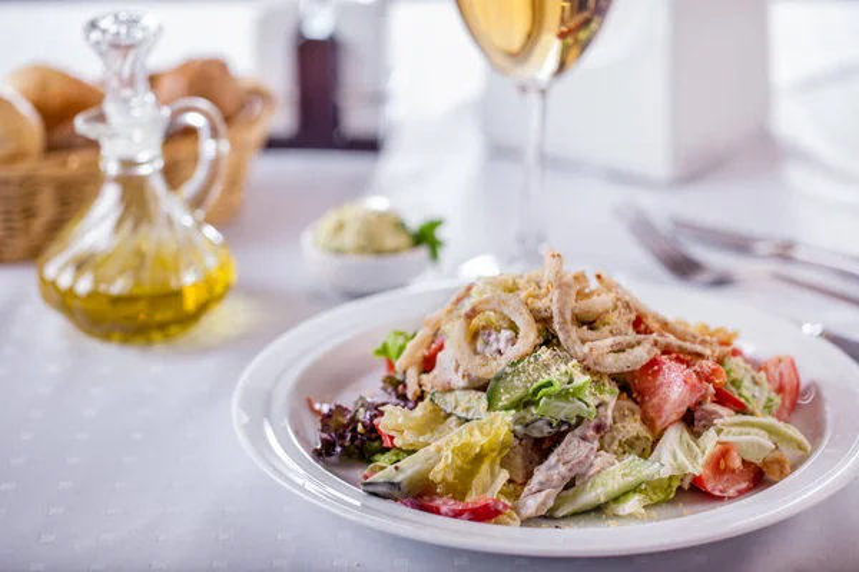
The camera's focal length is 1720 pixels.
The depth of the red tomato wedge at (460,508) is 720 millimetres.
